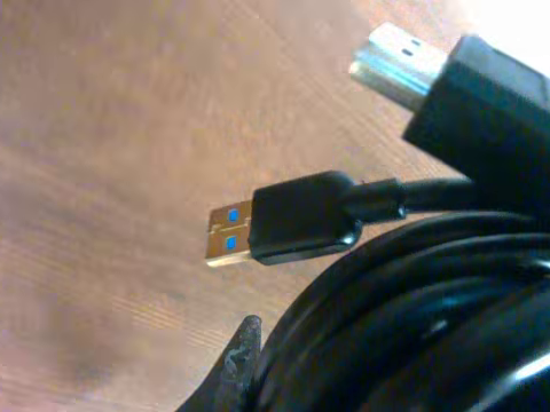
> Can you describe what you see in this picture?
A coiled black cable with a USB plug and a larger flat metal-tipped plug lies over a brown wooden-looking surface.
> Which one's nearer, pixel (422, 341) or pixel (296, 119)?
Pixel (422, 341).
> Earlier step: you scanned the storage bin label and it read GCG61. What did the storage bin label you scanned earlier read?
The storage bin label read GCG61.
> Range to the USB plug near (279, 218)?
11.8cm.
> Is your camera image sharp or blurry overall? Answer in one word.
Blurry
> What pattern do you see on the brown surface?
Faint wood-like grain
